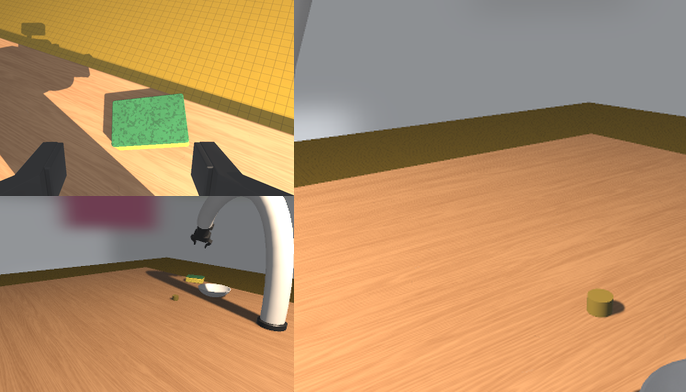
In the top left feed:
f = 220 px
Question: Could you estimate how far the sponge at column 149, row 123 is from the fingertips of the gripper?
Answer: approx. 0.202 m

